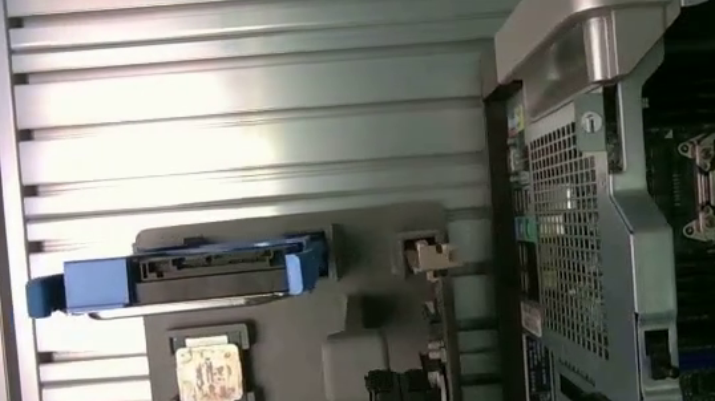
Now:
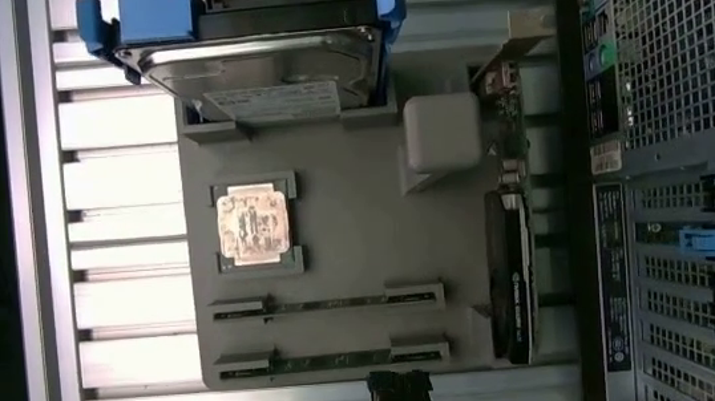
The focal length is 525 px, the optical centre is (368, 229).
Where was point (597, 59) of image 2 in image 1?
[524, 227]
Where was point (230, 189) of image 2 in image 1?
[188, 341]
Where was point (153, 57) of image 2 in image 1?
[100, 314]
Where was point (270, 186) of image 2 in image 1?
[224, 339]
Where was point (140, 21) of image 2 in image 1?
[83, 291]
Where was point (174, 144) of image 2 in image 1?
hidden
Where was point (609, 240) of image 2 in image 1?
[537, 385]
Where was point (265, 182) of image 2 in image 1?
[219, 335]
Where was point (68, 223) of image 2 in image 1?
[39, 363]
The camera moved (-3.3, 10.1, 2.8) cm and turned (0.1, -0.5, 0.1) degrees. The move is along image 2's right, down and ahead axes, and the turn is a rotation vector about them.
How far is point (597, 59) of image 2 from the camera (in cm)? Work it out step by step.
In image 1: (524, 227)
Lens distortion: small
Corrected for the turn = (524, 227) rotated by (-0.1, 0.5, -0.1) degrees = (529, 228)
Disparity in y = 228 - 59 = 169 px
Pixels from centre = 228 - 229 = -1 px
Depth = (focal length × move down - pixels from centre × move ahead) / disparity = (525 × 10.1 - (-1) × 2.8) / 169 = (5302.5 - (-2.8)) / 169 = 5305.3 / 169 = 31.4 cm
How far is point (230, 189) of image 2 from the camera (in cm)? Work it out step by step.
In image 1: (188, 341)
Lens distortion: small
Corrected for the turn = (188, 341) rotated by (-0.1, 0.5, -0.1) degrees = (193, 342)
Disparity in y = 342 - 189 = 153 px
Pixels from centre = 342 - 229 = 113 px
Depth = (focal length × move down - pixels from centre × move ahead) / disparity = (525 × 10.1 - 113 × 2.8) / 153 = (5302.5 - 316.4) / 153 = 4986.1 / 153 = 32.6 cm
